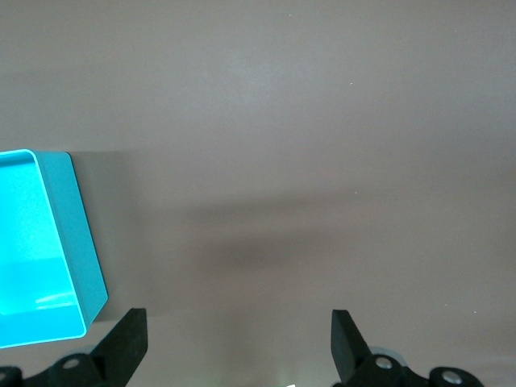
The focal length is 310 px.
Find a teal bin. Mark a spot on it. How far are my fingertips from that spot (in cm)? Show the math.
Where the fingertips would meet: at (240, 315), depth ~ 16.4 cm
Teal bin: at (52, 288), depth ~ 62.2 cm
Forward = object depth - fingertip depth = 62.2 - 16.4 = 45.8 cm
Right of the fingertips ~ -40.7 cm
Down from the fingertips ~ 12.1 cm
Distance = sqrt(forward**2 + right**2 + down**2) = sqrt(45.8**2 + (-40.7)**2 + 12.1**2) = 62.5 cm
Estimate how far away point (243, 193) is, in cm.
58.0
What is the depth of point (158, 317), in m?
0.64
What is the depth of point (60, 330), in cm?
56.6
